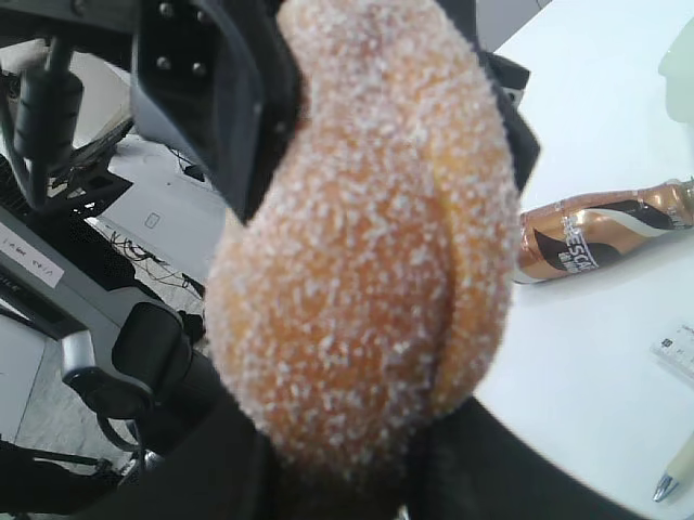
### Tell me the distance between the camera and the spot at pixel 18,367. Measure in millimeters. Digits only.
3471

### Range to the spot at pixel 329,390? Measure in millimeters. Digits only.
71

### When you look at this picture and think about how far things are from the camera, which would you say is nearer, the spot at pixel 358,493 or the spot at pixel 604,36?
spot at pixel 358,493

### Let me know the depth of the spot at pixel 165,475. Measure in millimeters. Digits only.
69

### Camera-to-spot at pixel 136,494 range? Measure in millimeters. Digits only.
64

### How far from the camera would you say the spot at pixel 264,103 is? Measure in millimeters. Digits only.
72

